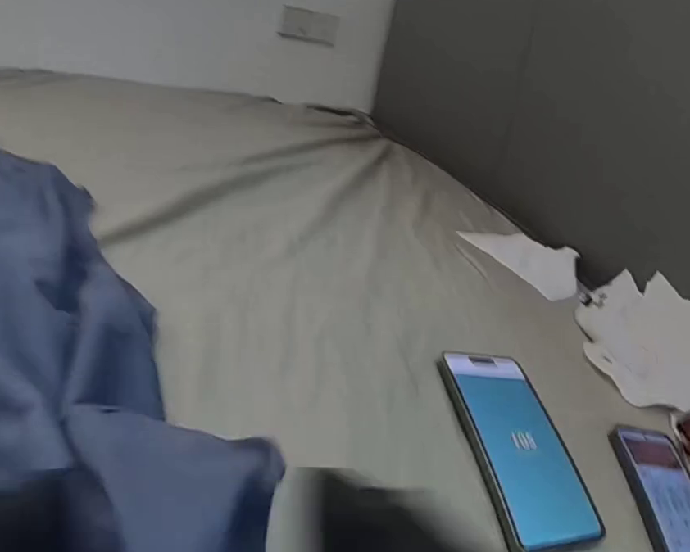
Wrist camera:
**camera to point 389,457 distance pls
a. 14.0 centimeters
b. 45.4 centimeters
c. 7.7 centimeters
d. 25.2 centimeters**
d.

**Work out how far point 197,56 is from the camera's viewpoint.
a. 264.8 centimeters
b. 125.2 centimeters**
b.

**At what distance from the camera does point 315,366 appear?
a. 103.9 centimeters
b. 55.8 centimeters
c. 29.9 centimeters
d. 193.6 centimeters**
c.

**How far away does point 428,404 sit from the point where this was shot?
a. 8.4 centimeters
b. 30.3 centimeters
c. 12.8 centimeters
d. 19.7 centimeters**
b.

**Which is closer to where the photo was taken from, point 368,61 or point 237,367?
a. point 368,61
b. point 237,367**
b.

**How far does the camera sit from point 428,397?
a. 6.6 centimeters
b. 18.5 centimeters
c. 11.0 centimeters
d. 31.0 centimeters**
d.

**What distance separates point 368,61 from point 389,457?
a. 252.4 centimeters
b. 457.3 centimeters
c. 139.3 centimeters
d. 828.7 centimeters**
c.

